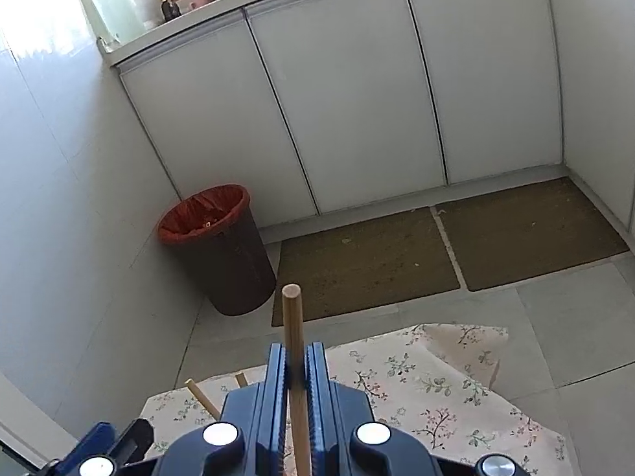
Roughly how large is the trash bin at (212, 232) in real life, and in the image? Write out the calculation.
Real size ≈ 36.9 cm
Opposite edges: (196, 193), (235, 314)
Apparent size = √((235 − 196)² + (314 − 193)²) = 127 px
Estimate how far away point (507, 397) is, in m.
0.670
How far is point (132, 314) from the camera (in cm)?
89.0
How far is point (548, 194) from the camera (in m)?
1.068
